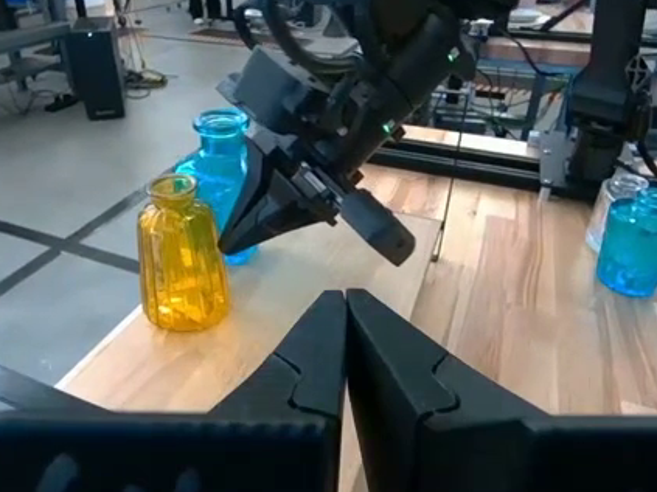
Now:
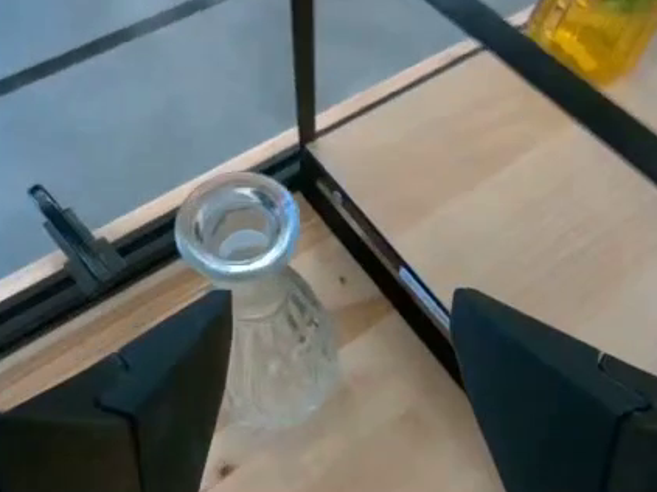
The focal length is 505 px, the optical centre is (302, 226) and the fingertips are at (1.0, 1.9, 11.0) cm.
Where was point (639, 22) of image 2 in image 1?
[217, 276]
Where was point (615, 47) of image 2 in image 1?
[213, 295]
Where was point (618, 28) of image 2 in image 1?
[208, 282]
